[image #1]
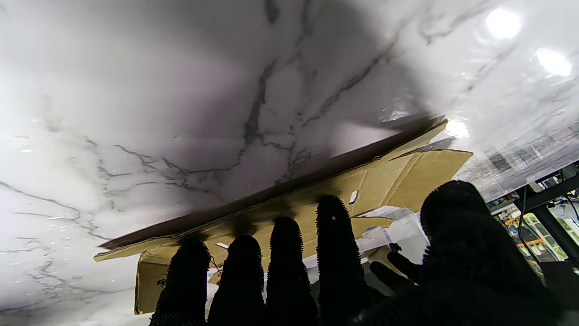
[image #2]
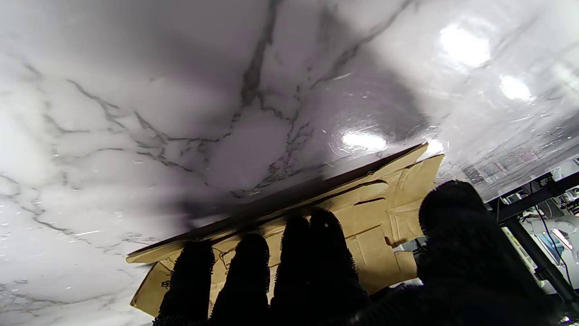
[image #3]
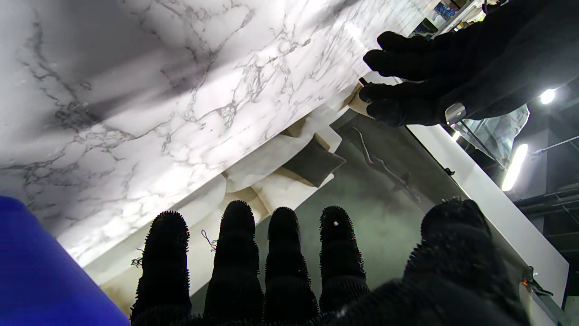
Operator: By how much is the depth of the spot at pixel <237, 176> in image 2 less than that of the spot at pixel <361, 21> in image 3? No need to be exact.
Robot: 246 millimeters
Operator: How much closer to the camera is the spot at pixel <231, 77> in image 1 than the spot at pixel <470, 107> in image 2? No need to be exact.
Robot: 64 millimeters
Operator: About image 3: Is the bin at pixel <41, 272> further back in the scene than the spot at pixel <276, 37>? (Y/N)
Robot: N
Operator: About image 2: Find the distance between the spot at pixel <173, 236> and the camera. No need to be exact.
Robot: around 127 millimeters
